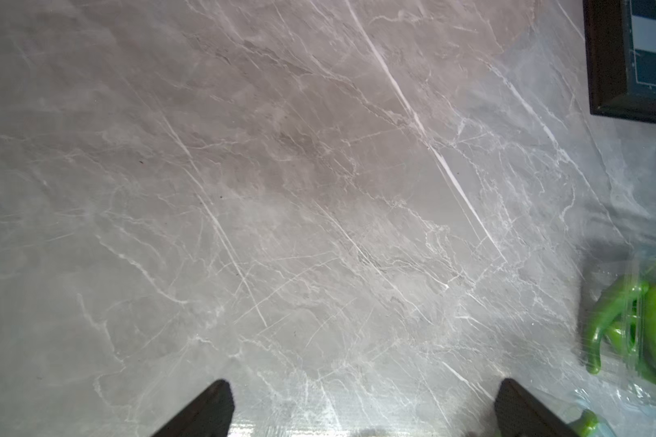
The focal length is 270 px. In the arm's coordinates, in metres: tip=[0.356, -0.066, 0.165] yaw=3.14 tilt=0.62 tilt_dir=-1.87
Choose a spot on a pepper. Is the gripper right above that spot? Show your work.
Pepper: at (628, 287)
Where the gripper would land: (332, 322)
Error right in the picture ~ 0.266 m
Error up in the picture ~ 0.027 m
Picture right, in the arm's axes = (cos(yaw), sin(yaw)) = (cos(3.14), sin(3.14)) = (-1.000, 0.002)
Picture up, in the arm's axes = (-sin(yaw), cos(yaw)) = (-0.002, -1.000)
Move = error right * picture right + error up * picture up = 0.266 * (-1.000, 0.002) + 0.027 * (-0.002, -1.000) = (-0.266, -0.026) m
New position = tip + move = (0.356, -0.066) + (-0.266, -0.026) = (0.090, -0.092) m
Distance to move = sqrt((-0.266)**2 + (-0.026)**2) = 0.267 m
Lined up (within 0.02 m)? 0.267 >= 0.02, so no
